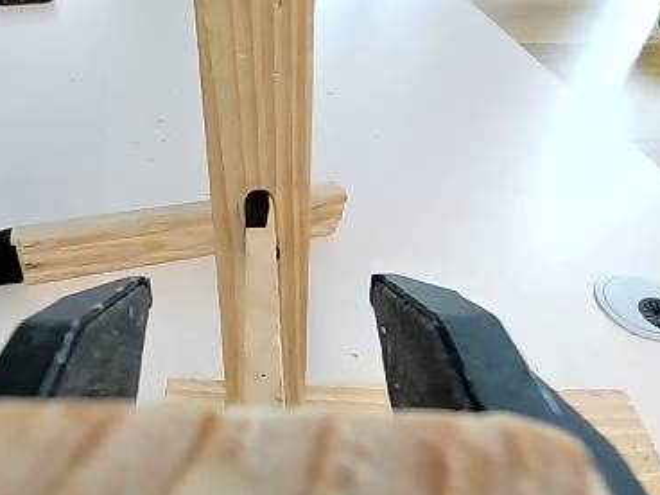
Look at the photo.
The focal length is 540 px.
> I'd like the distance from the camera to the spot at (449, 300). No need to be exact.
9 cm
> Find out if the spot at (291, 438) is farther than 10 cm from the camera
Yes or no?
No
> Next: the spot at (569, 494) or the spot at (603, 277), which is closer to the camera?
The spot at (569, 494)
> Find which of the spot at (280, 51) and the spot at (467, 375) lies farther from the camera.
The spot at (280, 51)
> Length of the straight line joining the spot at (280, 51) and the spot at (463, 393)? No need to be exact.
10 cm
